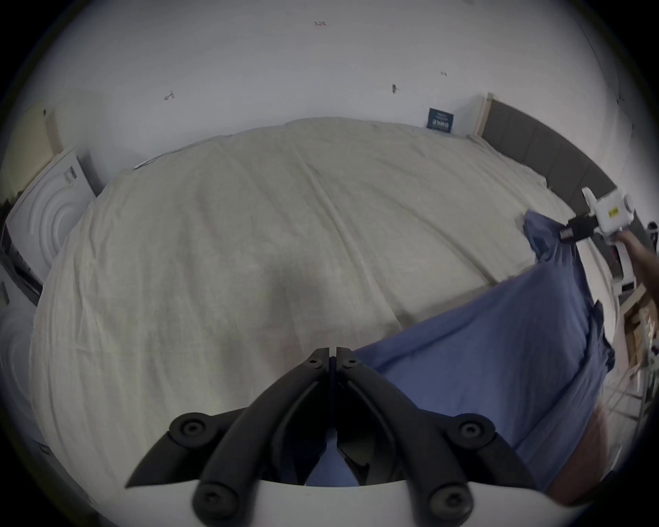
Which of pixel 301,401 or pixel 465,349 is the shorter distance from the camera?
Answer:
Pixel 301,401.
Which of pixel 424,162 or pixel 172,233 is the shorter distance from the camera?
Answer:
Pixel 172,233.
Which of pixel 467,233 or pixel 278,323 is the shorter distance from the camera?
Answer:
Pixel 278,323.
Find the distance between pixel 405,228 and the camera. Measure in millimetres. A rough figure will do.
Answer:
Approx. 248 millimeters.
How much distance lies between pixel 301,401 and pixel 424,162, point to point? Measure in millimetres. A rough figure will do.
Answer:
Approx. 520 millimeters.
